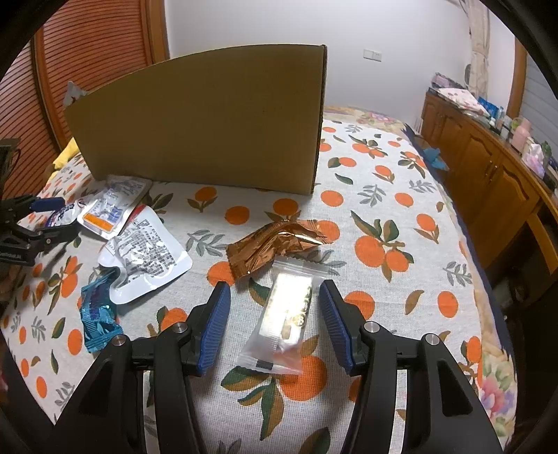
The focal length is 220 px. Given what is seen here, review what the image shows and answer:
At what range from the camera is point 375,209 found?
170 mm

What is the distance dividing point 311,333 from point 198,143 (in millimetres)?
161

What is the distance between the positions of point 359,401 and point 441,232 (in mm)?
169

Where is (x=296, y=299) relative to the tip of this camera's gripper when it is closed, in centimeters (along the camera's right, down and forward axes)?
(1.1, -0.1, -2.2)

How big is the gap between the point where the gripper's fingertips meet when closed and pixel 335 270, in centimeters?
4.1

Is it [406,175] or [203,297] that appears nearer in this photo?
[203,297]

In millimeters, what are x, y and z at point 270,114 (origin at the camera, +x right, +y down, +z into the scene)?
(-2, -78, 130)

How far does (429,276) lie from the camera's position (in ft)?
0.405

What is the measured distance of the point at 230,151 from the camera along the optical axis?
0.161m

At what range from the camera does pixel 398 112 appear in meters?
1.614

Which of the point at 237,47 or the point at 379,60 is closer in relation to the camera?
the point at 237,47

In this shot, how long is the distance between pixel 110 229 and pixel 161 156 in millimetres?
85

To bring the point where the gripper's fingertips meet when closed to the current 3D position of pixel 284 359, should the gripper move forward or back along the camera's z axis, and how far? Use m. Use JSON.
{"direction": "back", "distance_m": 0.036}

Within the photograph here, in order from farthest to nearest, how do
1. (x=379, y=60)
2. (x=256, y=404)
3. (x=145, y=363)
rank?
1. (x=379, y=60)
2. (x=256, y=404)
3. (x=145, y=363)

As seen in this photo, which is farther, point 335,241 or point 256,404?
point 335,241

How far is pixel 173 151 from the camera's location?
16.9cm

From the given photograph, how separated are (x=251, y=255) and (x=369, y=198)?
4.78 inches

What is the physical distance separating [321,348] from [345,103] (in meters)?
2.151

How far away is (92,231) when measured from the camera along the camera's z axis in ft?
0.528

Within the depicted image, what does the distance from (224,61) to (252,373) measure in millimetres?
183

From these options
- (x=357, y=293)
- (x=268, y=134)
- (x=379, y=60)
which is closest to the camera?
(x=357, y=293)

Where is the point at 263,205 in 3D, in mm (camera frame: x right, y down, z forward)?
(-8, -21, 176)

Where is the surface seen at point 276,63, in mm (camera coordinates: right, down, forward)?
(2, -101, 100)

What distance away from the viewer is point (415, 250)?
139 millimetres

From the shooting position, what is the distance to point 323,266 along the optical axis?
0.135m

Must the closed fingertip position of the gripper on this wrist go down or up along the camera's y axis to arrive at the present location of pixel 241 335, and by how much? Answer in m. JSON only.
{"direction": "down", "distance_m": 0.021}

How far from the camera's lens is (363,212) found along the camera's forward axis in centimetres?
16.8
